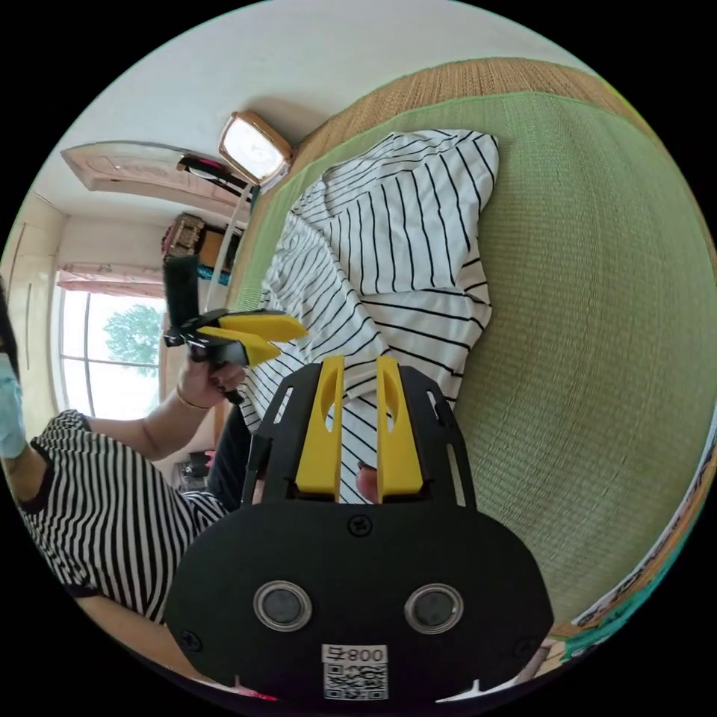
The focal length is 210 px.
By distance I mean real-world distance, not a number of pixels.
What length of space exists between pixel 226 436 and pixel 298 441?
587mm

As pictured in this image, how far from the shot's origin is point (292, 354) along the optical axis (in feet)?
1.321

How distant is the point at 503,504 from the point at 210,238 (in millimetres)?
2891

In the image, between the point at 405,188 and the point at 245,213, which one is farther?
the point at 245,213

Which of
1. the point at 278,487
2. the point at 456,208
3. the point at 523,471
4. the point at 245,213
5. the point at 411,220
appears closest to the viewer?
the point at 278,487

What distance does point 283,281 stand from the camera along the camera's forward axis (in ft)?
1.527

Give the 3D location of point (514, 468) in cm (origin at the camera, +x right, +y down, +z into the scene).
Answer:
(13.7, 9.1, 13.8)

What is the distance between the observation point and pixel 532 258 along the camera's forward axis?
0.455ft

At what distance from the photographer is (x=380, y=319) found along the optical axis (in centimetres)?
25.8

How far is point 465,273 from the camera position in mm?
172

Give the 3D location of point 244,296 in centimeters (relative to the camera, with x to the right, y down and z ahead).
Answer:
(-42.2, -25.6, 70.0)

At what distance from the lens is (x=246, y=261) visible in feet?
2.509

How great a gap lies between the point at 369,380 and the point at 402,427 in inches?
7.08

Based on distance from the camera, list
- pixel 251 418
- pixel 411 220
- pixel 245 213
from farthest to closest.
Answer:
1. pixel 245 213
2. pixel 251 418
3. pixel 411 220

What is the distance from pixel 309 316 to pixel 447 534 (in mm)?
367

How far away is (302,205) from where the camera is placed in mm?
451

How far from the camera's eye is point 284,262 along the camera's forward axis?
47.0 cm

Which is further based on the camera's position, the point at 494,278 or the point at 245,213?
the point at 245,213

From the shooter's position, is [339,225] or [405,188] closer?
[405,188]

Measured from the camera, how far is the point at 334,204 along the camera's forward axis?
35.7 centimetres

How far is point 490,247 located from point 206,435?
4366mm

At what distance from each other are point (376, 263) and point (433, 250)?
3.41 inches

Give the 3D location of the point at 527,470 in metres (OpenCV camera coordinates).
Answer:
(0.146, 0.091, 0.129)
